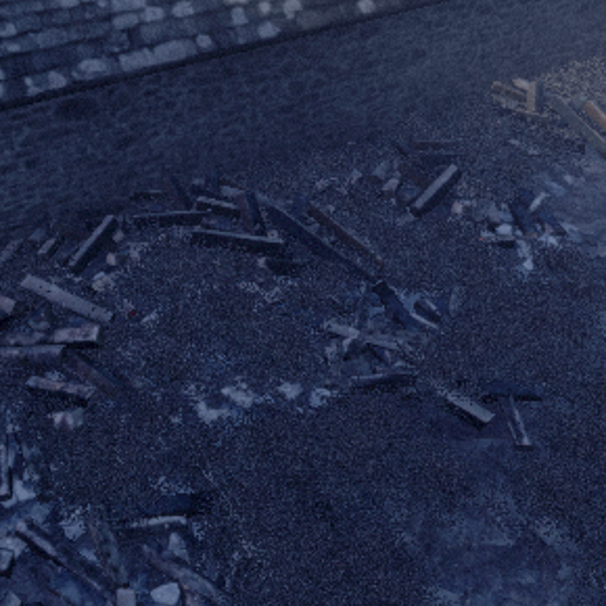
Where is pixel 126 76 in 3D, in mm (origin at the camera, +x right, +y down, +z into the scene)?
(-2679, -3430, 9498)

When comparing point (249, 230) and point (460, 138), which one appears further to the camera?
point (460, 138)

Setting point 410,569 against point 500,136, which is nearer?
point 410,569

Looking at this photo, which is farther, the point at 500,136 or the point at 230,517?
the point at 500,136

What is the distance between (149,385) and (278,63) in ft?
19.9

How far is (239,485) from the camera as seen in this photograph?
7.70 metres

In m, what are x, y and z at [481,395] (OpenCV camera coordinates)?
(2.11, 1.10, 8.99)

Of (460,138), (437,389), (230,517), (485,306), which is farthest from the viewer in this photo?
(460,138)

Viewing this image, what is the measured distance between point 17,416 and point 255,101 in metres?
6.66

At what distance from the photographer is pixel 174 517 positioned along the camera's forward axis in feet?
24.4

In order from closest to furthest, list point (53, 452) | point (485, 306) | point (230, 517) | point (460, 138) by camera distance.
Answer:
1. point (230, 517)
2. point (53, 452)
3. point (485, 306)
4. point (460, 138)

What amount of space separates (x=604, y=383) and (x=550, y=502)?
195cm

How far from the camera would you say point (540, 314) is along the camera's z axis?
10153 millimetres

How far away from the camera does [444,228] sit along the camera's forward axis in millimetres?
11309

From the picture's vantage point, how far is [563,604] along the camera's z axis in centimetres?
749

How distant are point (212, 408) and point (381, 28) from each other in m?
7.74

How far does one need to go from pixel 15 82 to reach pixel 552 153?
394 inches

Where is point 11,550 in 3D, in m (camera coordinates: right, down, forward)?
(-3.11, 2.60, 6.89)

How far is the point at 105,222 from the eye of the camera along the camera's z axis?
34.9 ft

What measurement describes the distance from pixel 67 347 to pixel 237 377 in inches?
91.3

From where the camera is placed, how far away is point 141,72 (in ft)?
31.5

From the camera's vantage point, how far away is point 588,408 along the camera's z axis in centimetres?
901

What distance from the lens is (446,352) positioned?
940 centimetres
